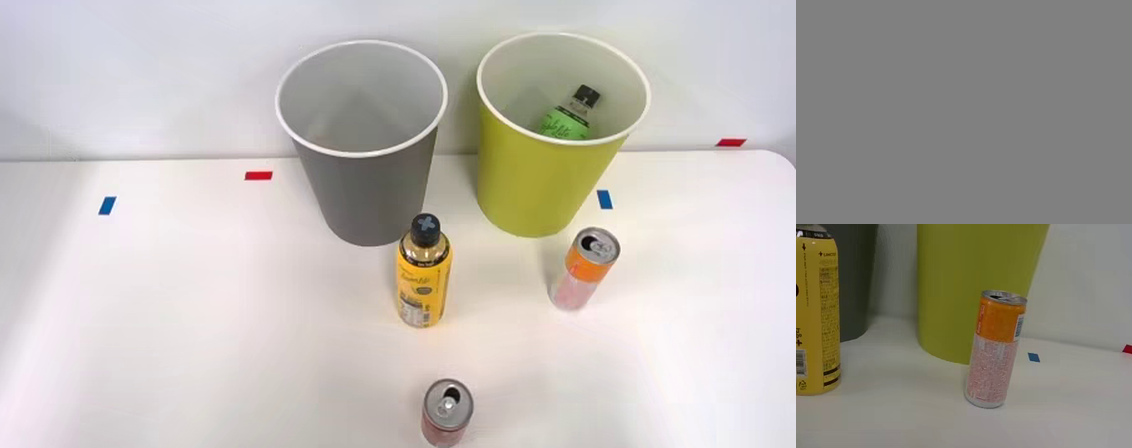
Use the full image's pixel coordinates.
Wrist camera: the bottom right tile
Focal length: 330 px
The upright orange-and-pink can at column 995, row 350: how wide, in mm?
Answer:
The upright orange-and-pink can at column 995, row 350 is approximately 50 mm in width.
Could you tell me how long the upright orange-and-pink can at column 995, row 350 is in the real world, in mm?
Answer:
The span of the upright orange-and-pink can at column 995, row 350 along its longest direction is 140 mm.
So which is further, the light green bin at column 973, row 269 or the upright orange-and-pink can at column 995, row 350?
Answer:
Between the upright orange-and-pink can at column 995, row 350 and the light green bin at column 973, row 269, the one that lies farther from the camera is the light green bin.
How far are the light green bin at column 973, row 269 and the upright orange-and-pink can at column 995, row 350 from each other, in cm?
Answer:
Between the light green bin at column 973, row 269 and the upright orange-and-pink can at column 995, row 350, the distance is 13.6 cm.
